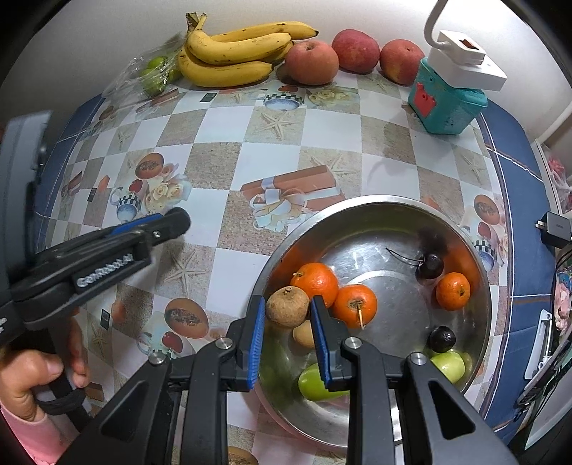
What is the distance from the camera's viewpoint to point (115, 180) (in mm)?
247

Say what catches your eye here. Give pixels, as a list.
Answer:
- bowl (479,322)

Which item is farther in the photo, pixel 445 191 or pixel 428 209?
pixel 445 191

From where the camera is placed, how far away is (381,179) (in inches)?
8.07

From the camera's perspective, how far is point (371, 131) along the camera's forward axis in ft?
0.717

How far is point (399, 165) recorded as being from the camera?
0.678 ft

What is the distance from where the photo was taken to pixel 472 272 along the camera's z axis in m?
0.154

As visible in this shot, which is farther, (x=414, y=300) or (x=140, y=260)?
(x=414, y=300)

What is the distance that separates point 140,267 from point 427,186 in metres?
0.264

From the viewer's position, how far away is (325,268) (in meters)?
0.167

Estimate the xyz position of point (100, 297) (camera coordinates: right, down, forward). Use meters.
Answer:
(-0.247, 0.069, 0.211)

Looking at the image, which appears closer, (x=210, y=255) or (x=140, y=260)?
(x=140, y=260)

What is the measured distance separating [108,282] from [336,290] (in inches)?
5.95

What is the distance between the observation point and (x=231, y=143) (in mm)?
232

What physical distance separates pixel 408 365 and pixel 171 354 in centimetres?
22.1

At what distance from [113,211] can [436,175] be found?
0.420 metres

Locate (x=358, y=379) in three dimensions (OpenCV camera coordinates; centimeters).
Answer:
(2.4, 4.4, 6.0)

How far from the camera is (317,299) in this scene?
11.6 centimetres
